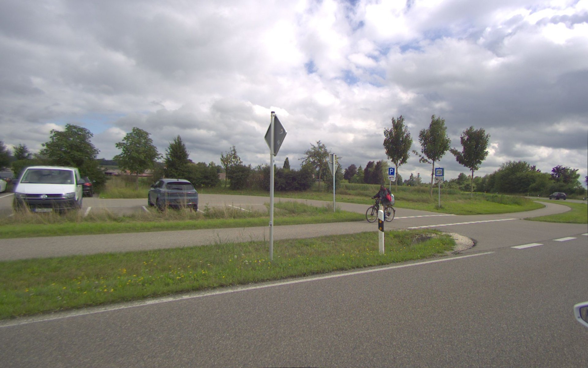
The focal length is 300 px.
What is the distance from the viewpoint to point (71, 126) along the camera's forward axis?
25322 millimetres

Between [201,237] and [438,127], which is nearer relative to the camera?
[201,237]

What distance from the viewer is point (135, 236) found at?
27.7 feet

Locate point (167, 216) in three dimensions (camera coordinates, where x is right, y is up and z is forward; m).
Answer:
(-5.48, -1.22, 12.82)

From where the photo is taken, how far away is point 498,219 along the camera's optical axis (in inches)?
618

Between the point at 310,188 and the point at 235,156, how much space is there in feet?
31.2

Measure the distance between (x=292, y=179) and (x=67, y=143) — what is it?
2021 centimetres

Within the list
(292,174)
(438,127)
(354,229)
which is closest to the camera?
(354,229)

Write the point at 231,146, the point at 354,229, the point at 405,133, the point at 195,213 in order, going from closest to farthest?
the point at 354,229
the point at 195,213
the point at 405,133
the point at 231,146

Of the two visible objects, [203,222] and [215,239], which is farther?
[203,222]

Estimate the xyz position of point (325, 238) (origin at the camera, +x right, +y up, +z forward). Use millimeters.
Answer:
(900, -1568, 9448)

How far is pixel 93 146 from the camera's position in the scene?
2621cm

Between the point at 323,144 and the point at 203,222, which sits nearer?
the point at 203,222

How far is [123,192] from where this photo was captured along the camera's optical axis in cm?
2235

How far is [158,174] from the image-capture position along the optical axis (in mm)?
36176

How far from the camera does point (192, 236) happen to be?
876 centimetres

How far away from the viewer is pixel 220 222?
11505 mm

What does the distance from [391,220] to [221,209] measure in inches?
311

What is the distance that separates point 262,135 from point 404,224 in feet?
28.1

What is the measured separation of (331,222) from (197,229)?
554 cm

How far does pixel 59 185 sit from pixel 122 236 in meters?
5.43

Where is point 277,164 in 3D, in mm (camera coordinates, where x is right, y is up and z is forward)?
(-2111, 2317, 33892)

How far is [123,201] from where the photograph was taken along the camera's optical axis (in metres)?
17.7
